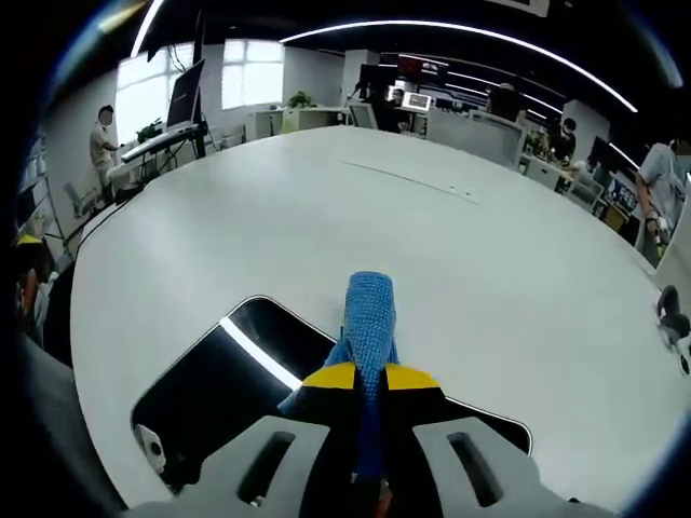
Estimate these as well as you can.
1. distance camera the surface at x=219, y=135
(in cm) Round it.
It's about 353 centimetres away.
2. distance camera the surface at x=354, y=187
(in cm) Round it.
It's about 35 centimetres away.
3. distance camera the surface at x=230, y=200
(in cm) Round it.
It's about 30 centimetres away.
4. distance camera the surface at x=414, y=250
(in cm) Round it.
It's about 23 centimetres away.
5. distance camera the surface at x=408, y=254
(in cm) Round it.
It's about 23 centimetres away.
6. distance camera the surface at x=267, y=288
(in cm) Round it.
It's about 18 centimetres away.
